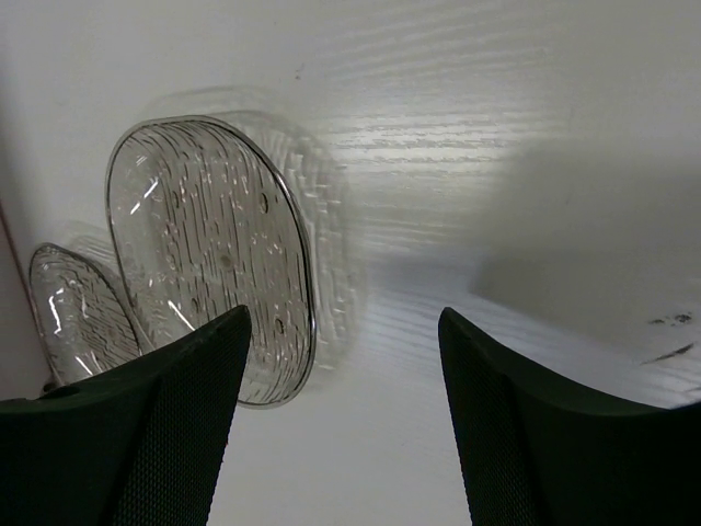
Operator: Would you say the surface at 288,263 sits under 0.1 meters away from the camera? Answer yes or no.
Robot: No
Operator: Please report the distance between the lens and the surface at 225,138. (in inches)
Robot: I'd say 7.9 inches.
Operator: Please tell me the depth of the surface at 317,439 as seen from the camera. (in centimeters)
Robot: The surface at 317,439 sits about 22.9 centimeters away.
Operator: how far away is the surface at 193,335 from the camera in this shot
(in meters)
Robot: Estimated at 0.112 meters.
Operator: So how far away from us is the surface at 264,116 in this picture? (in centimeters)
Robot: Approximately 18.5 centimeters.
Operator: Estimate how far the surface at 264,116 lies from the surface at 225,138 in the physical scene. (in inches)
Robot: Looks like 1.1 inches.
